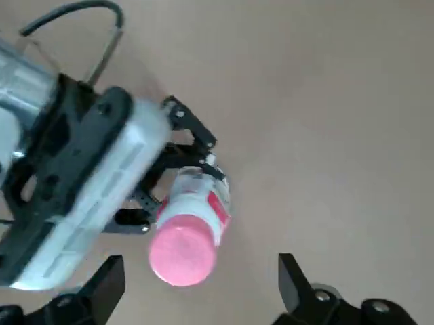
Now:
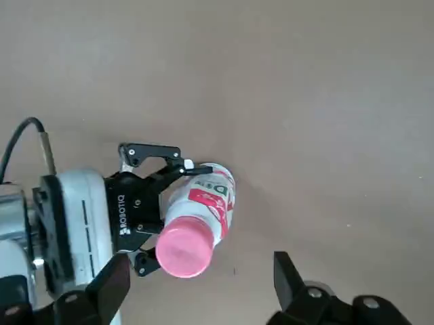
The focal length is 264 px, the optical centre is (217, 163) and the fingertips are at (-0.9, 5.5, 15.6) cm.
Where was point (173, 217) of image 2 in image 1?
[187, 211]
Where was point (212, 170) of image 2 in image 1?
[222, 179]
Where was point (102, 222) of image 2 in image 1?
[135, 176]
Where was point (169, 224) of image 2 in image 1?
[180, 217]
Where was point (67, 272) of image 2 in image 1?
[66, 206]
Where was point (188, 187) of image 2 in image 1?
[206, 186]
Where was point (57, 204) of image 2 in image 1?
[115, 130]
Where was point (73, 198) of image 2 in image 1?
[133, 134]
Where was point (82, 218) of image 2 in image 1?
[122, 159]
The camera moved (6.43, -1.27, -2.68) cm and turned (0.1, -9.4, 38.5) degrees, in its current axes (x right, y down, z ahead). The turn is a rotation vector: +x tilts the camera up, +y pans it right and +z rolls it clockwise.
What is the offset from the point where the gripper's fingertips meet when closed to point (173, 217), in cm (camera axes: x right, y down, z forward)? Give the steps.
Match in image 1: (187, 211)
Lens distortion: small
Without the rotation = (187, 211) rotated by (-0.1, 9.4, -38.5) degrees = (264, 206)
Shift in x = 264 - 173 = 91 px
Pixels from centre = 264 - 217 = 47 px
Depth = (focal length * move right - pixels from centre * move ahead) / shift = (264 * 6.43 - 47 * (-2.68)) / 91 = (1697.52 - (-125.96)) / 91 = 1823.48 / 91 = 20.0 cm
Right of the camera = (x - centre x) * depth / focal length = (173 - 217) * 20.0 / 264 = -3.3 cm
Down from the camera = (y - centre y) * depth / focal length = (217 - 163) * 20.0 / 264 = 4.1 cm
Offset = (right, down, depth) - fingertips = (-3.3, 4.1, 20.0) - (-0.9, 5.5, 15.6) = (-2.4, -1.4, 4.4) cm
Between the fingers? no
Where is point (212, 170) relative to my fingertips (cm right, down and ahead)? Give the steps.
Match in image 1: (222, 179)
Lens distortion: small
Without the rotation = (222, 179) rotated by (-0.1, 9.4, -38.5) degrees = (272, 159)
Shift in x = 272 - 212 = 60 px
Pixels from centre = 272 - 217 = 55 px
Depth = (focal length * move right - pixels from centre * move ahead) / shift = (264 * 6.43 - 55 * (-2.68)) / 60 = (1697.52 - (-147.4)) / 60 = 1844.92 / 60 = 30.7 cm
Right of the camera = (x - centre x) * depth / focal length = (212 - 217) * 30.7 / 264 = -0.6 cm
Down from the camera = (y - centre y) * depth / focal length = (170 - 163) * 30.7 / 264 = 0.8 cm
Offset = (right, down, depth) - fingertips = (-0.6, 0.8, 30.7) - (-0.9, 5.5, 15.6) = (0.3, -4.7, 15.1) cm
Between the fingers? no
